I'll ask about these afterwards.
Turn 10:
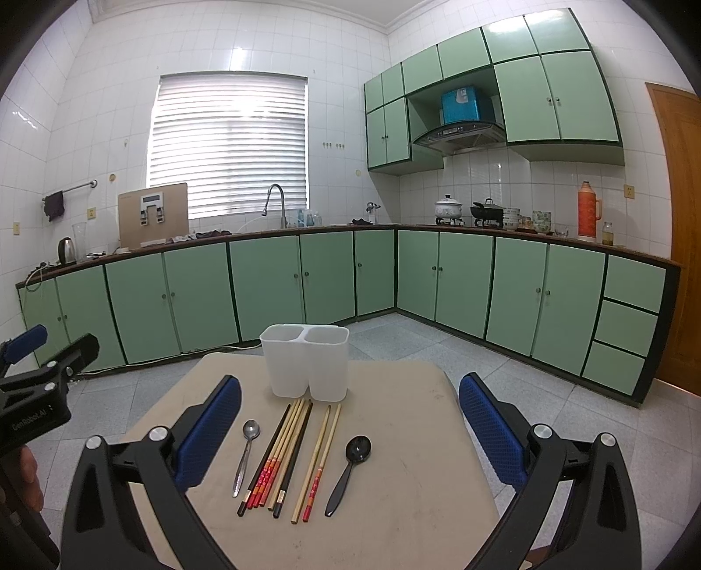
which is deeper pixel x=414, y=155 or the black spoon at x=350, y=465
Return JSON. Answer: {"value": "pixel x=414, y=155"}
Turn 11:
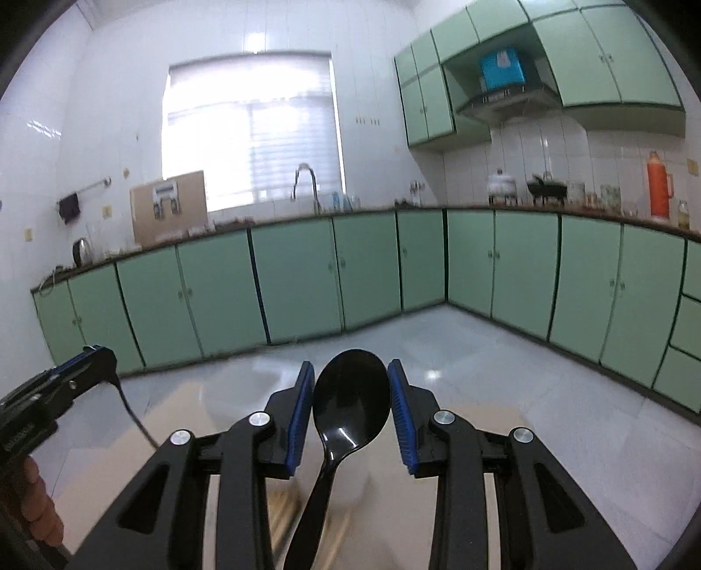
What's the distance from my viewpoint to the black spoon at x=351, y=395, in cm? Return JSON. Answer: {"value_cm": 10.6}
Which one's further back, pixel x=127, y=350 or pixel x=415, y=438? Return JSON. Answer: {"value": "pixel x=127, y=350"}
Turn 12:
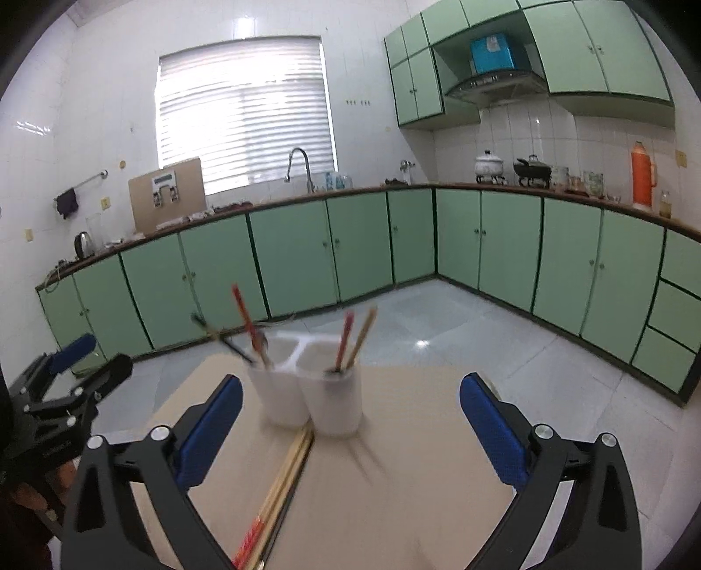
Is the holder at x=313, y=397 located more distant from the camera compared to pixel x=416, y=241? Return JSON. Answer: {"value": false}
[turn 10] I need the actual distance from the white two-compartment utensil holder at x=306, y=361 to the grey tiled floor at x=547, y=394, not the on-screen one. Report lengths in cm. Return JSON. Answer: {"value_cm": 133.2}
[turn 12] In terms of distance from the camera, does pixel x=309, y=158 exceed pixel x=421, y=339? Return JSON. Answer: {"value": true}
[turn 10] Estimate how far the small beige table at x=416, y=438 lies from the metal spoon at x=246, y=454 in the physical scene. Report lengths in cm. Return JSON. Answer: {"value_cm": 25.4}
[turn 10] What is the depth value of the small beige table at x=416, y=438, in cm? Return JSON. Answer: {"value_cm": 35.9}
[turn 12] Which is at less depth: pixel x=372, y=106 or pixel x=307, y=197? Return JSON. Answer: {"value": "pixel x=307, y=197"}
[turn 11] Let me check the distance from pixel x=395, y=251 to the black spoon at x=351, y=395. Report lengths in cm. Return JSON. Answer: {"value_cm": 171.9}
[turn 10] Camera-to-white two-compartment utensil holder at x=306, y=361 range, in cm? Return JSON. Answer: {"value_cm": 43.9}
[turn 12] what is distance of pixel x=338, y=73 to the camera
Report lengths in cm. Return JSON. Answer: {"value_cm": 175.6}
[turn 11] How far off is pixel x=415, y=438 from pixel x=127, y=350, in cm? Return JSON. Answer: {"value_cm": 186.3}
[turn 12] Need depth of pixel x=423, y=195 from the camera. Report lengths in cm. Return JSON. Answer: {"value_cm": 187.9}
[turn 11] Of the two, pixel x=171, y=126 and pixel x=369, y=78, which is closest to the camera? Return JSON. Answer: {"value": "pixel x=171, y=126"}
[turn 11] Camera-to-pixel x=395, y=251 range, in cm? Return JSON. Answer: {"value_cm": 176.1}
